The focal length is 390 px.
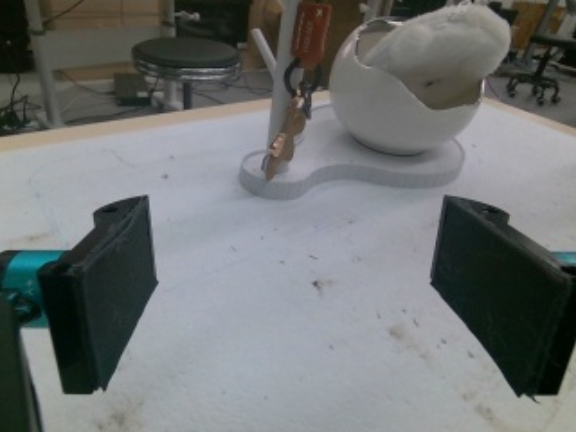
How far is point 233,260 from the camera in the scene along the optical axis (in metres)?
0.242

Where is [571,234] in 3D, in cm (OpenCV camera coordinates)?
(22.8, 1.5, 33.1)

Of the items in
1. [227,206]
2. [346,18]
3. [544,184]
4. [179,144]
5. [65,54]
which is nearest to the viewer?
[227,206]

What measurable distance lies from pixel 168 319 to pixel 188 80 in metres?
0.957

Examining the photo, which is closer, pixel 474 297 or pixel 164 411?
pixel 474 297

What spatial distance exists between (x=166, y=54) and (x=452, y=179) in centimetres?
92.2

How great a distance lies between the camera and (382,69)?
0.317 meters

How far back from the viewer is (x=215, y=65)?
1.061 metres

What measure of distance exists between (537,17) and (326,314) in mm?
4619

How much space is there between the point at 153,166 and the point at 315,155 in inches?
5.59

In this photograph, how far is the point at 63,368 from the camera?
6.8cm

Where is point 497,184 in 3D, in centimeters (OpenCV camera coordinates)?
(20.0, -3.0, 38.9)

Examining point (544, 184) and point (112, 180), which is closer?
point (112, 180)

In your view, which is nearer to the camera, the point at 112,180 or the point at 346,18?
the point at 112,180

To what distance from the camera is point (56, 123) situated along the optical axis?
5.255 feet

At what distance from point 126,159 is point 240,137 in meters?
0.116

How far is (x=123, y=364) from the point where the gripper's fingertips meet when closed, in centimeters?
11.4

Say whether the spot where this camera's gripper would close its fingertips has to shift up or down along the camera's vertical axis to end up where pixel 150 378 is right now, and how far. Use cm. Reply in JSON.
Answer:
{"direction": "down", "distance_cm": 6.5}

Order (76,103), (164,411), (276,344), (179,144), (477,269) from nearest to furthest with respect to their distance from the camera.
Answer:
(477,269) → (164,411) → (276,344) → (179,144) → (76,103)

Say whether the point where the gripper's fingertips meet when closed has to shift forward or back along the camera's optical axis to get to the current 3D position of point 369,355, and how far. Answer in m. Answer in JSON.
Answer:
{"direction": "forward", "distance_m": 0.087}

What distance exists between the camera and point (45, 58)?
4.784 ft

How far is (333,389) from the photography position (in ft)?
0.596

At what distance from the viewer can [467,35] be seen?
30.2 centimetres

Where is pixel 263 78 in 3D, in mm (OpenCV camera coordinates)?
(-176, -970, 2744)

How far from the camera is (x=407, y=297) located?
9.45 inches

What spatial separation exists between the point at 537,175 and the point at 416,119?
180 millimetres

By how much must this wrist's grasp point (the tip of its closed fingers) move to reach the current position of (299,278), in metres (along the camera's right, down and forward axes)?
(0.005, 0.030, 0.125)
